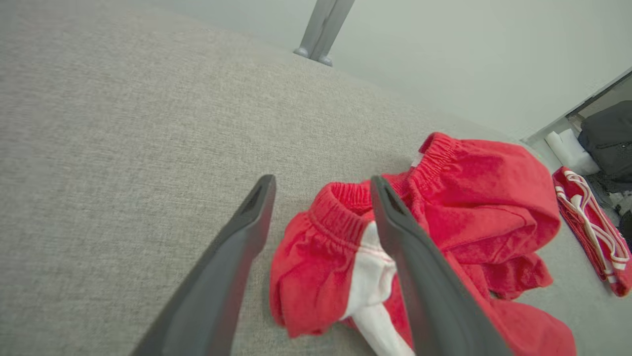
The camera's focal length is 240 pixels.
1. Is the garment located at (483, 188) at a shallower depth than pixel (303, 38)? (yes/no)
yes
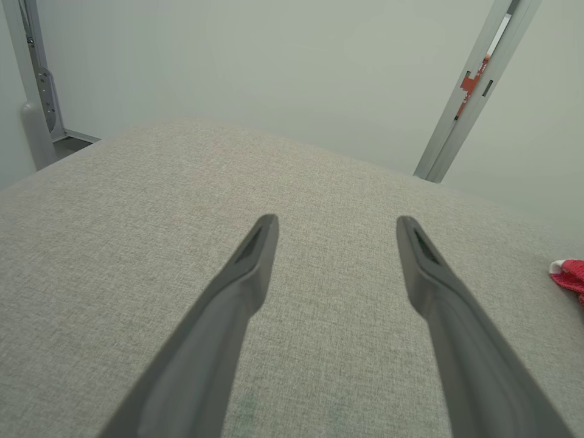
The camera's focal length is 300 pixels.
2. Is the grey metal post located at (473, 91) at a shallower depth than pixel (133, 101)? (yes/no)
yes
